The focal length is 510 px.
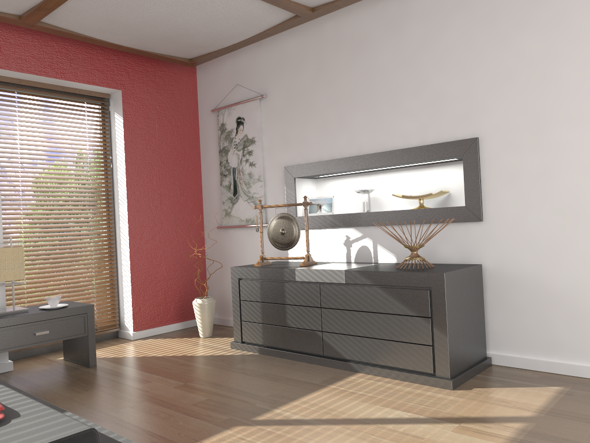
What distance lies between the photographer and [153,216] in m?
4.49

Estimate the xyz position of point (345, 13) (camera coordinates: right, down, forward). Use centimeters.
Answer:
(37, -152, 373)

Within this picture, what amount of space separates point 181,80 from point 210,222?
1.36 m

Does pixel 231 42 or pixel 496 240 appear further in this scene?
pixel 231 42

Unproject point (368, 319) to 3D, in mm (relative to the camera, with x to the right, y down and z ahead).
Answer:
(432, 574, 3003)

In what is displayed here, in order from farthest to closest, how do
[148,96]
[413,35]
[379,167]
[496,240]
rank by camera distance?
[148,96] → [379,167] → [413,35] → [496,240]

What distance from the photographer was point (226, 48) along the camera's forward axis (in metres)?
4.17

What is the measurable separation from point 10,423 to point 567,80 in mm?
2997

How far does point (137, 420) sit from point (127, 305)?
2.03 meters

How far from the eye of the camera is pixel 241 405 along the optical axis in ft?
8.48

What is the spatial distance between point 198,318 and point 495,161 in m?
2.58

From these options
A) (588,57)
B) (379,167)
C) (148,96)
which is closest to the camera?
(588,57)

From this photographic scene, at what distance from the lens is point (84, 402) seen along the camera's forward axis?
2.74m

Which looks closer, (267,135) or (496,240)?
(496,240)

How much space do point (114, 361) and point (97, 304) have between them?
0.82 metres

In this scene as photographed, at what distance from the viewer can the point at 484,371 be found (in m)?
2.95

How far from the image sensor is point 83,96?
4273mm

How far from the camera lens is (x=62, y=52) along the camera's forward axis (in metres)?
3.95

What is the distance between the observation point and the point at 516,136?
116 inches

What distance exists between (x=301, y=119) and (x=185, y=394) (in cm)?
225

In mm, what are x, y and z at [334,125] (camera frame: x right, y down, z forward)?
(296, -718, 3826)

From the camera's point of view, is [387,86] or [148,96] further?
[148,96]

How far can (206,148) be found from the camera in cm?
484
